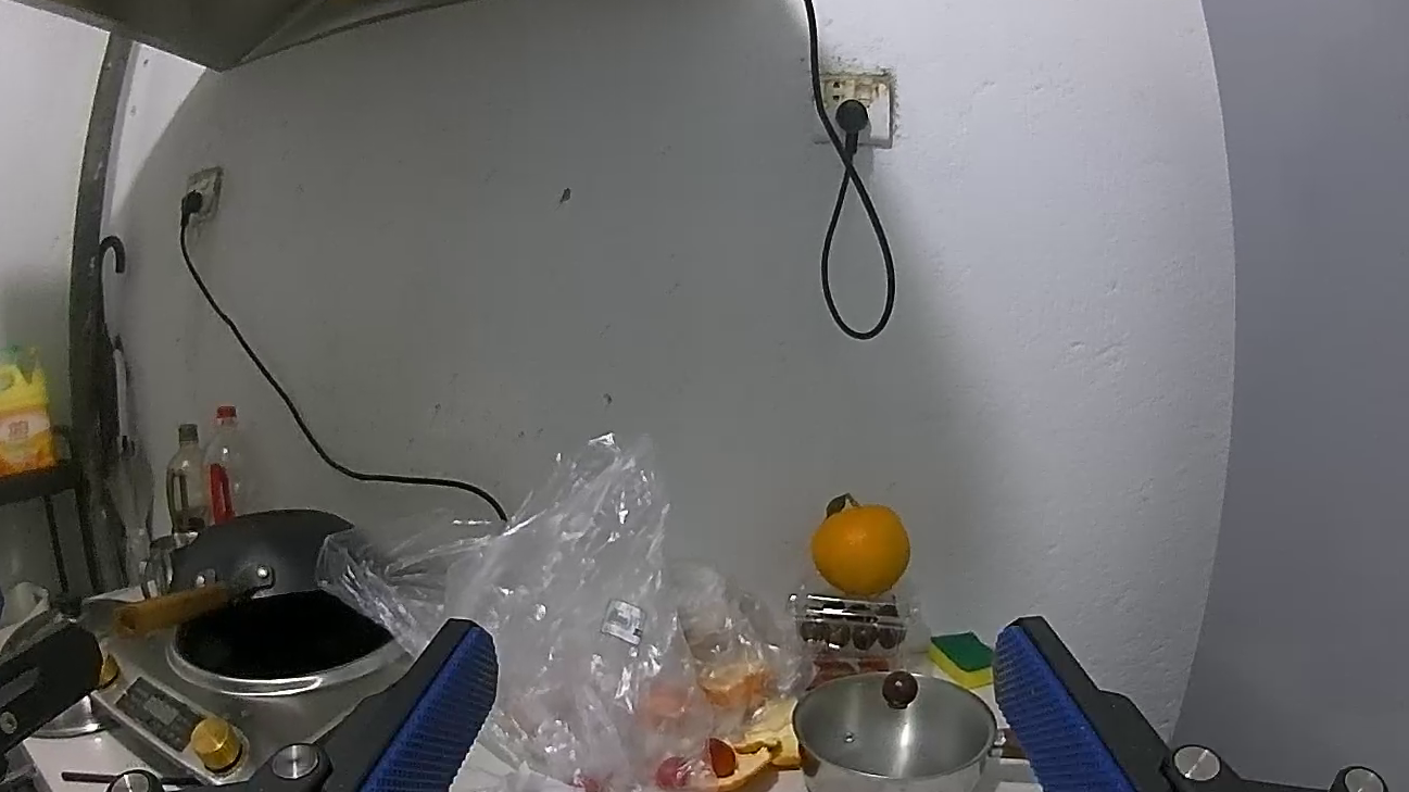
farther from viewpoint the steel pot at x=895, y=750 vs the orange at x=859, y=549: The orange.
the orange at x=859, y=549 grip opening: 9cm.
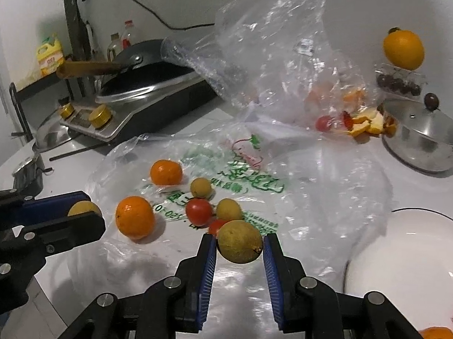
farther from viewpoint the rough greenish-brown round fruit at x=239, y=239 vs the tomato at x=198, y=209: The tomato.
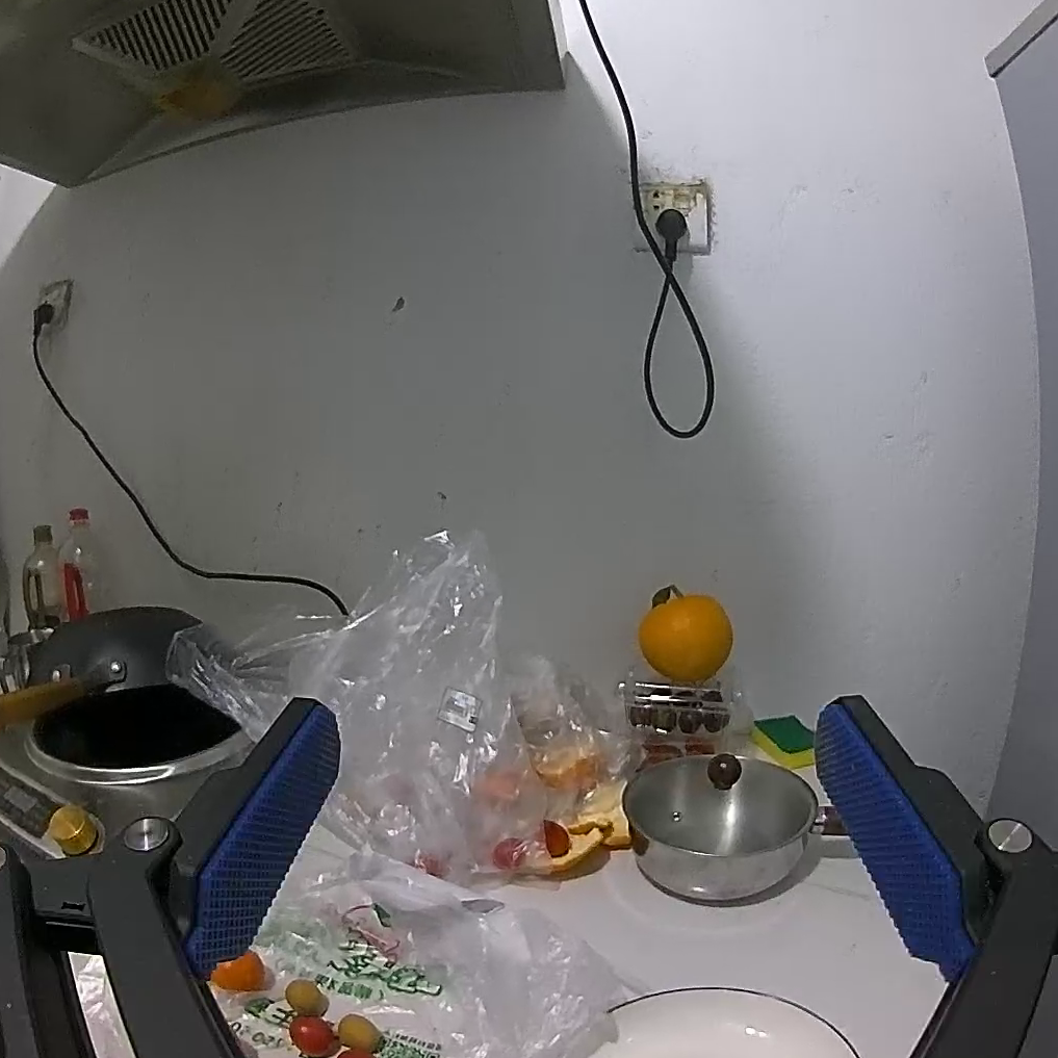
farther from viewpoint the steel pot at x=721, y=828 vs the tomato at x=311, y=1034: The steel pot.
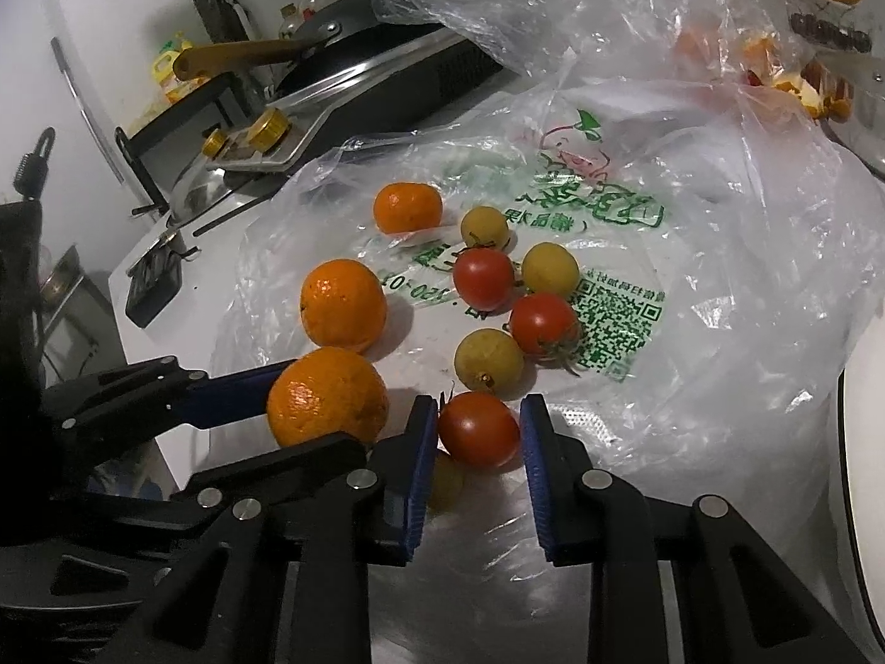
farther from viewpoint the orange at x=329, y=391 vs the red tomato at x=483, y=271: The red tomato.
